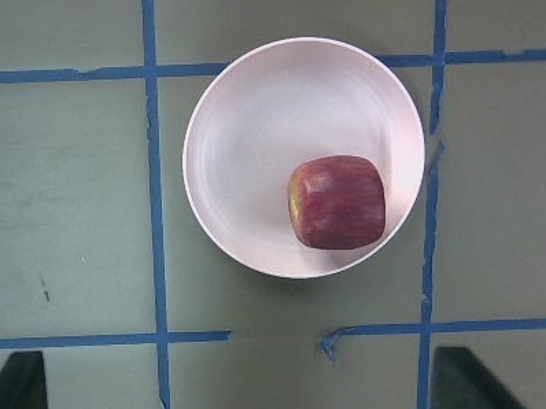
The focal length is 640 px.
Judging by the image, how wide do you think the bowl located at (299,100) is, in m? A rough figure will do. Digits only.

0.19

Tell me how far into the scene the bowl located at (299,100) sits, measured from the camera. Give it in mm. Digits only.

532

